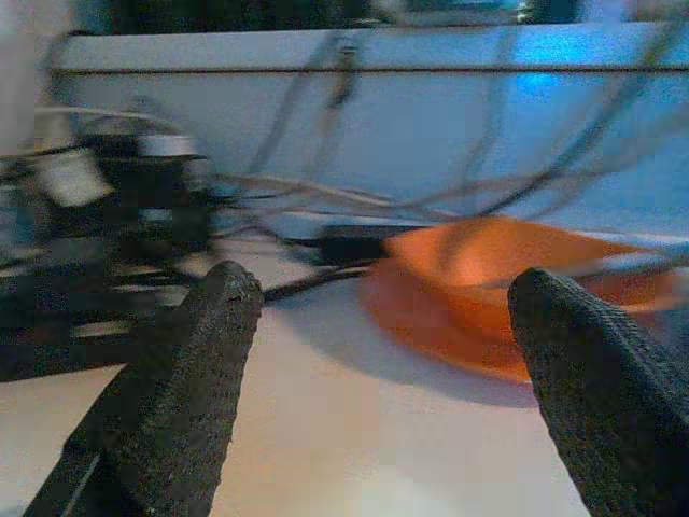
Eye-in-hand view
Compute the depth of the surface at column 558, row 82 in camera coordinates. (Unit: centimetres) I'd say 40.8 centimetres.
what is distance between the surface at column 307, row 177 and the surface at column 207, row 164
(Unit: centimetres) Straight line: 11.4 centimetres.
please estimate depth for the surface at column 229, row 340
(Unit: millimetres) I'd estimate 84 millimetres.
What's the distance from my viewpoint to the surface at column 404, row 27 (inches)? I'd say 16.1 inches.
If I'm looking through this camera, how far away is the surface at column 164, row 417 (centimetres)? Maybe 6.0 centimetres.
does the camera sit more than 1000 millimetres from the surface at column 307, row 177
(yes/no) no
